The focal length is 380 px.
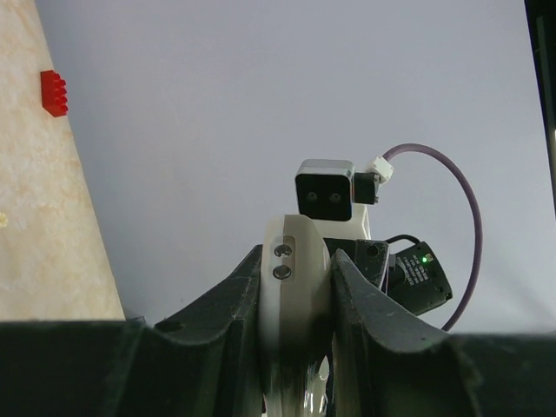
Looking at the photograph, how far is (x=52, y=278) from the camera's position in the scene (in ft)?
1.66

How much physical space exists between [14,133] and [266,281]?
1.723ft

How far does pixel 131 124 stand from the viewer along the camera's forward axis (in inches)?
28.30

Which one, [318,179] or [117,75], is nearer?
[318,179]

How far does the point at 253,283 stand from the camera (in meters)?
0.10

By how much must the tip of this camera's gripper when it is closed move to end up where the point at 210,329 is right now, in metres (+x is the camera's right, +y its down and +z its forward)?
(-0.021, 0.004, -0.076)

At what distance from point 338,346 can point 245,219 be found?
0.66 meters

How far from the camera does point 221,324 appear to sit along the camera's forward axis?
7.7 centimetres

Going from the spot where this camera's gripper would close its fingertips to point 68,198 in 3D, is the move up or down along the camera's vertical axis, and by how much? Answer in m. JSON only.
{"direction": "up", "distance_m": 0.035}

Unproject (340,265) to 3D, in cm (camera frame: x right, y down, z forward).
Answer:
(2.0, 1.8, 12.1)

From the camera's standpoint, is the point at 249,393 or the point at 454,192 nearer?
the point at 249,393

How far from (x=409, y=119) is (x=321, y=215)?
0.56 metres

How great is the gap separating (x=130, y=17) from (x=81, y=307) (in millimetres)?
516

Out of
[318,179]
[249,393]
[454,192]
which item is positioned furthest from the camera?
[454,192]

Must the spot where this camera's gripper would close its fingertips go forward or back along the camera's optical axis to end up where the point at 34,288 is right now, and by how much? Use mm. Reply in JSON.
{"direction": "forward", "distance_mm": 314}

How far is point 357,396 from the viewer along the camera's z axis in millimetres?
65

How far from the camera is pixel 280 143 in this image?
29.16 inches

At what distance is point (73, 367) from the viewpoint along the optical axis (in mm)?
33

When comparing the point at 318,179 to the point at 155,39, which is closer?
the point at 318,179

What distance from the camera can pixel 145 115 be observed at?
2.358 feet

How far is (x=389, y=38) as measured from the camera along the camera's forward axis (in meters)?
0.73

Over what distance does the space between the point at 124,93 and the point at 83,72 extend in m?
0.08

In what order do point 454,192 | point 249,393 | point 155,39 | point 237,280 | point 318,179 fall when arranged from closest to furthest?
1. point 249,393
2. point 237,280
3. point 318,179
4. point 155,39
5. point 454,192

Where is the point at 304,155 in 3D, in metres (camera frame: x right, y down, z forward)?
(0.053, -0.106, 0.747)

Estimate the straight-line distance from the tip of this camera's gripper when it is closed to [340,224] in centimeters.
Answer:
14.7

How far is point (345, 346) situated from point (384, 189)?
72.5 cm

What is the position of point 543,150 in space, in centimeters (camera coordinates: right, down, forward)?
(58.2, -12.7, 78.6)
